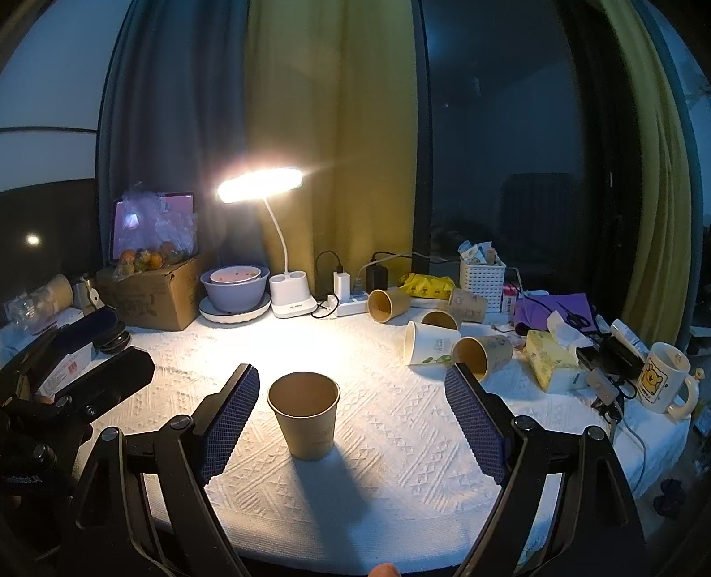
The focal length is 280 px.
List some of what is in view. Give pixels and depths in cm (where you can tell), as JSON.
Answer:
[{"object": "tissue box", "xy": [553, 360], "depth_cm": 32.7}, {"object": "bear mug", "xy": [665, 380]}, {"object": "power strip", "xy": [351, 304], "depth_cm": 61.4}, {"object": "lit desk lamp", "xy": [262, 185], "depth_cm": 44.9}]

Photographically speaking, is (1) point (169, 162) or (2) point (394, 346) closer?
(2) point (394, 346)

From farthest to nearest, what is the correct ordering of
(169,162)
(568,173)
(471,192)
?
(568,173)
(471,192)
(169,162)

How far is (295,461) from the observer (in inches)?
9.97

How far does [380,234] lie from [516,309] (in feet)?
1.184

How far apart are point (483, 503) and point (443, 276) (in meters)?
0.594

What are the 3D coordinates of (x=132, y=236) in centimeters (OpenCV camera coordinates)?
(-53.5, -12.7, 49.4)

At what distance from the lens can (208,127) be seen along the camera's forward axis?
0.532 m

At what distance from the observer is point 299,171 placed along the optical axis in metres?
0.450

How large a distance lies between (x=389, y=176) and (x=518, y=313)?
41.5 cm

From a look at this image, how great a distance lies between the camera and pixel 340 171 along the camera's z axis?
1.927 feet

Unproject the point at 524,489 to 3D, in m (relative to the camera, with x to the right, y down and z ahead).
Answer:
(0.041, 0.049, 0.044)

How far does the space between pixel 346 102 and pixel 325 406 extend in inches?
23.35

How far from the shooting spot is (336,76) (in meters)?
0.500

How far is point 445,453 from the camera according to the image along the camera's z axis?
258 mm

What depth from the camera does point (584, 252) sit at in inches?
34.55

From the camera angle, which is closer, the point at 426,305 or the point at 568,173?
the point at 426,305

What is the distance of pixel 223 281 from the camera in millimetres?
593
